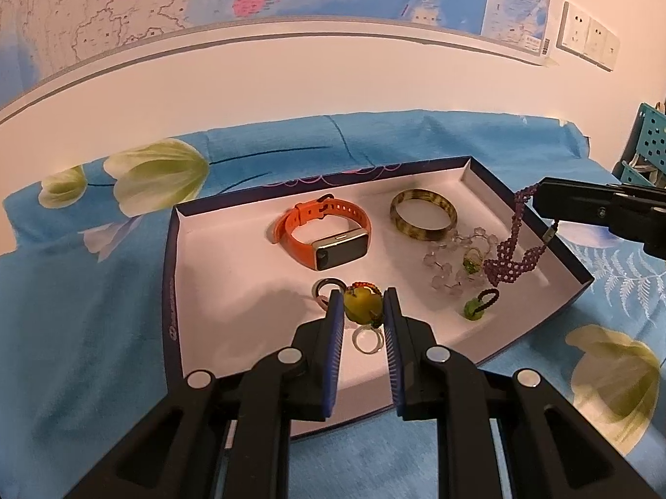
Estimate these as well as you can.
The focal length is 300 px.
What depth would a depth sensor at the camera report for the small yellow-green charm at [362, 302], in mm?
around 123 mm
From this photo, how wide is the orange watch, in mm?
around 70 mm
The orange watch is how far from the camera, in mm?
around 208 mm
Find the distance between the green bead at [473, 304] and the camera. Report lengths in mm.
around 192 mm
